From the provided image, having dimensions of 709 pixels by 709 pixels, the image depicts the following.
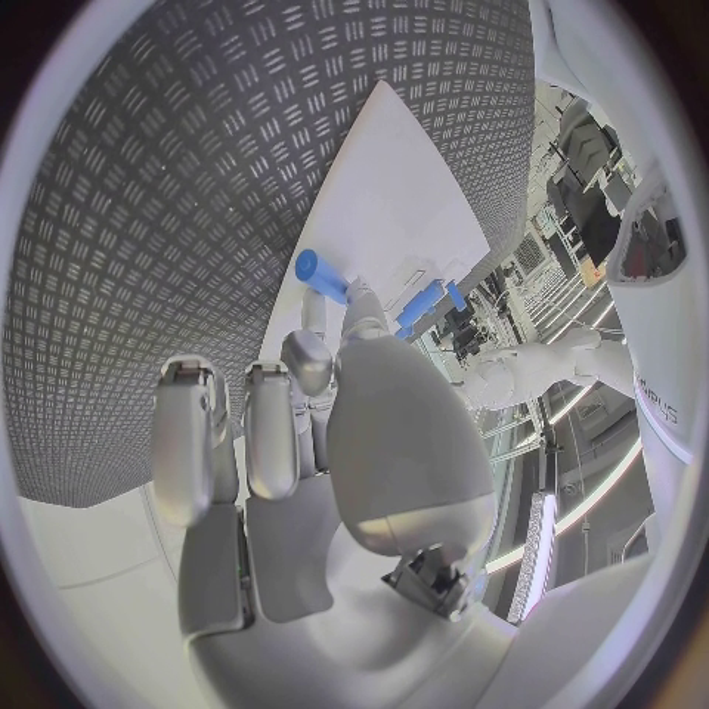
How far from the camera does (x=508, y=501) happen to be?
5.010 ft

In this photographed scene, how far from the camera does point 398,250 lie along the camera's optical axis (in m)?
0.146

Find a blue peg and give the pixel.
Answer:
[319, 275]

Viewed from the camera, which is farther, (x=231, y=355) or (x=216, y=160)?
(x=231, y=355)

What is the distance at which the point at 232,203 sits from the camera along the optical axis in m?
0.060

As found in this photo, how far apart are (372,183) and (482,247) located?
0.907 ft

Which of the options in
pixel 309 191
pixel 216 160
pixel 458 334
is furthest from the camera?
pixel 458 334

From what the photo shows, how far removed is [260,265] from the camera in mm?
93

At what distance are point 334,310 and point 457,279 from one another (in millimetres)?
263

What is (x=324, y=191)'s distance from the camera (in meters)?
0.078

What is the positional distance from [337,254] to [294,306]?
1.64 inches

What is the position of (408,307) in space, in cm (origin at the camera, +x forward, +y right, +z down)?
(21.8, 6.9, -4.1)

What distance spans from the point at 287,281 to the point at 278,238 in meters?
0.027

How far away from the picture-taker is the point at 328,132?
57 millimetres

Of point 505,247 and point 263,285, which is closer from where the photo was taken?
point 263,285

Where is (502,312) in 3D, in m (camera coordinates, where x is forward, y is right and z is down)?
(0.655, 0.630, -0.133)

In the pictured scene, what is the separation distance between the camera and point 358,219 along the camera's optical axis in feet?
0.330

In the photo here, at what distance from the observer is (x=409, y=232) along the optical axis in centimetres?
13.4
